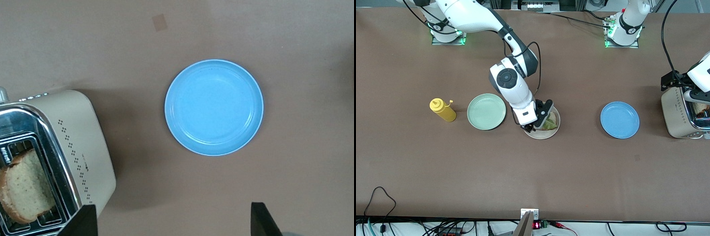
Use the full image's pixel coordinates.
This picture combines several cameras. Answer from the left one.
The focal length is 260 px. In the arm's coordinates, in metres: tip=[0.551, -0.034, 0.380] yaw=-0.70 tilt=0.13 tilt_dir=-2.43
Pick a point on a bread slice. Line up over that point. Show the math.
Bread slice: at (23, 186)
Spot straight below the gripper: (190, 100)
Gap right in the image: about -0.237 m
Gap up in the image: about -0.086 m
Image right, in the arm's axes = (cos(yaw), sin(yaw)) = (cos(-0.70), sin(-0.70)) = (0.765, -0.644)
Image up, in the arm's axes = (-sin(yaw), cos(yaw)) = (0.644, 0.765)
Move = gap right * image right + gap up * image up = -0.237 * (0.765, -0.644) + (-0.086) * (0.644, 0.765) = (-0.237, 0.087) m
Goal = tip + move = (0.551, -0.034) + (-0.237, 0.087) = (0.314, 0.053) m
Distance to move = sqrt((-0.237)^2 + 0.087^2) = 0.252 m
Already lined up (within 0.02 m)? 0.252 >= 0.02, so no
